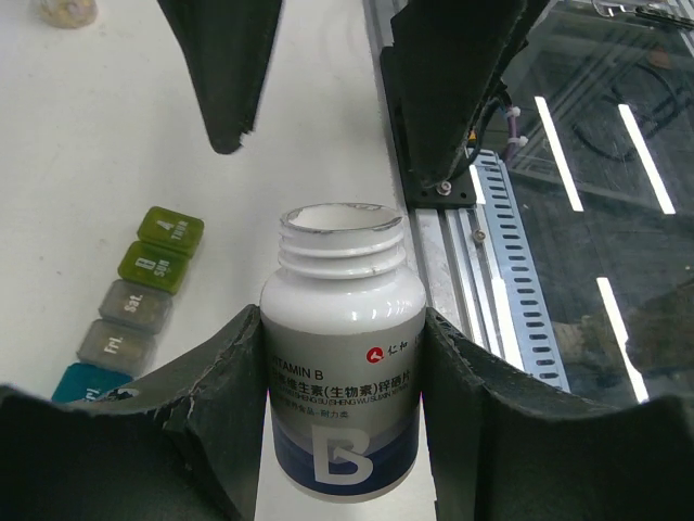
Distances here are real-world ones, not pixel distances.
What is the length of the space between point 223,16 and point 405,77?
9.7 centimetres

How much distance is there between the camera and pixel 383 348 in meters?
0.112

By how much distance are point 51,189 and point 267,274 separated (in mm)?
173

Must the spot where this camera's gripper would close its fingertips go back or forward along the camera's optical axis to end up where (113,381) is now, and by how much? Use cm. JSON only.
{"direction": "forward", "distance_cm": 10.4}

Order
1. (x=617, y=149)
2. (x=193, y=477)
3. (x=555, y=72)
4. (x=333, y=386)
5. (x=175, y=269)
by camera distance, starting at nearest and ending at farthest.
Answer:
1. (x=193, y=477)
2. (x=333, y=386)
3. (x=175, y=269)
4. (x=617, y=149)
5. (x=555, y=72)

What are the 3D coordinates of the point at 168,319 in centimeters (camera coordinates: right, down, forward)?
(-12.6, 3.9, 29.8)

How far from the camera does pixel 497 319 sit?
0.361 metres

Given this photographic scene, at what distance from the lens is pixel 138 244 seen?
11.43 inches

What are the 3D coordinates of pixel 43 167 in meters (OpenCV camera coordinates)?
(-0.232, -0.074, 0.321)

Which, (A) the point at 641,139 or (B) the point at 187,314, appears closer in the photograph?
(B) the point at 187,314

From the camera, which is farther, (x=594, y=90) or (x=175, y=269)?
(x=594, y=90)

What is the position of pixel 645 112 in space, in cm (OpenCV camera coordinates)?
(37.7, -19.3, 53.1)

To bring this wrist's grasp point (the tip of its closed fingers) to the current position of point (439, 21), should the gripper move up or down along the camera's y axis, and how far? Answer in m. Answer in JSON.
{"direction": "up", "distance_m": 0.110}

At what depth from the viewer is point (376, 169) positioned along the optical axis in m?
0.393

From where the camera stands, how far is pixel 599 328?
381 mm

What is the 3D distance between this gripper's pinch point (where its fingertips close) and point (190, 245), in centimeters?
18.8

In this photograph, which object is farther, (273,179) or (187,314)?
(273,179)

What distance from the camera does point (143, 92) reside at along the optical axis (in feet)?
1.211

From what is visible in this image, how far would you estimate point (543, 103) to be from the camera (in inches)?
19.37

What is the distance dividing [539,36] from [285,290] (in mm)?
588

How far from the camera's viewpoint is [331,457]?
0.122 m

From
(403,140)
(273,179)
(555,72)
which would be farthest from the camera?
(555,72)

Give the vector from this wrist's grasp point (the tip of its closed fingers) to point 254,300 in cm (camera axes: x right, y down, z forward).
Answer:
(-7.0, 0.8, 16.8)

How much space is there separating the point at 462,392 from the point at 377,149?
0.342 m

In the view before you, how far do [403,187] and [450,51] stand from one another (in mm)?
234

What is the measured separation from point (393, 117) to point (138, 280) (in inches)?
10.94

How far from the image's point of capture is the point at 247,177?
35.9 centimetres
